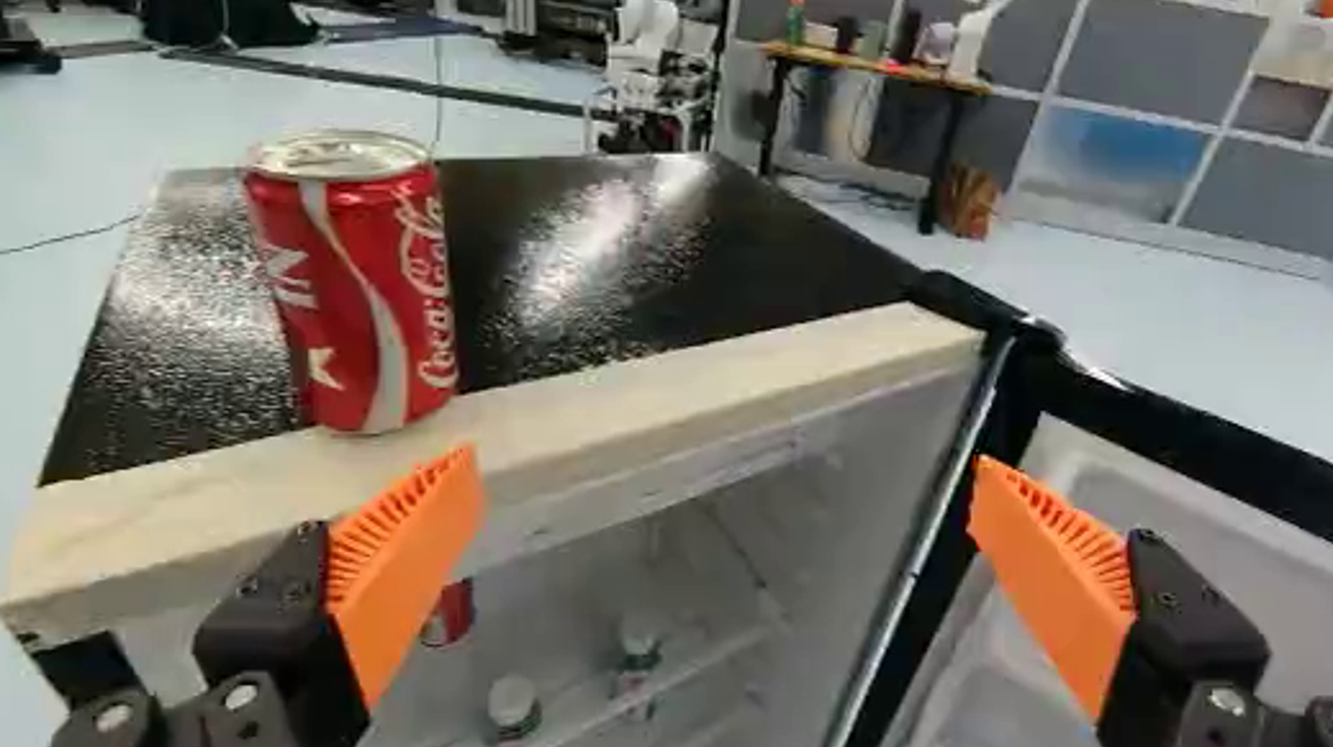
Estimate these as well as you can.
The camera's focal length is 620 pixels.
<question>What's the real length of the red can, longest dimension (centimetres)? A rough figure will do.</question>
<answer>About 11 centimeters, I think.</answer>
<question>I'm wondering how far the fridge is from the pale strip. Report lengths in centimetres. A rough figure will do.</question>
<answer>Roughly 19 centimeters in a straight line.</answer>
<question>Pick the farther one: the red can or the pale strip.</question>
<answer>It would be the pale strip.</answer>
